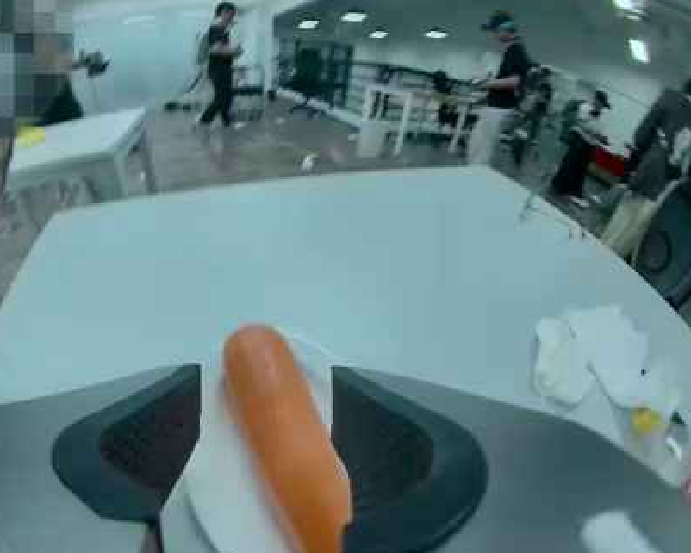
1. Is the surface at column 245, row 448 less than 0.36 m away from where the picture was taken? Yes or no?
yes
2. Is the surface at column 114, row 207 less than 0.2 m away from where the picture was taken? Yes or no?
no
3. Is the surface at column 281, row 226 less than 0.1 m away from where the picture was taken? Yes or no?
no
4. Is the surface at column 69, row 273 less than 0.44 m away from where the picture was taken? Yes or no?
yes
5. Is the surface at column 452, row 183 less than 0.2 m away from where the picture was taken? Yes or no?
no
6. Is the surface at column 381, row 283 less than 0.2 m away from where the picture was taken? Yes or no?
no
